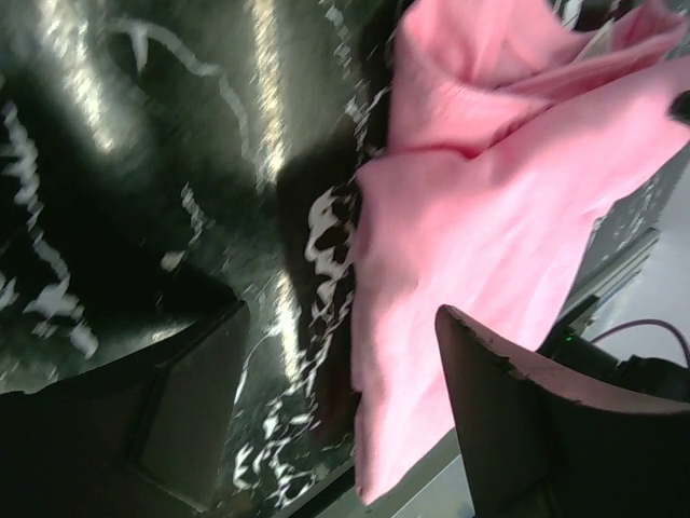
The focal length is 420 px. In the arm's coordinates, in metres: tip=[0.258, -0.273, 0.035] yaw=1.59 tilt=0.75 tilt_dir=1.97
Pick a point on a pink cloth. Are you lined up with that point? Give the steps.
Pink cloth: at (519, 140)
Going straight down, the gripper lands at: (298, 282)
Offset right in the picture ≈ 0.075 m
Offset up in the picture ≈ 0.051 m
Picture right, in the arm's axes = (cos(yaw), sin(yaw)) = (cos(1.59), sin(1.59)) = (-0.019, 1.000)
Picture up, in the arm's axes = (-sin(yaw), cos(yaw)) = (-1.000, -0.019)
Move = offset right * picture right + offset up * picture up = 0.075 * (-0.019, 1.000) + 0.051 * (-1.000, -0.019) = (-0.052, 0.074) m
Goal = tip + move = (0.258, -0.273) + (-0.052, 0.074) = (0.206, -0.199) m
Distance to move = sqrt((-0.052)^2 + 0.074^2) = 0.090 m
Lined up (within 0.02 m)? 0.090 >= 0.02, so no
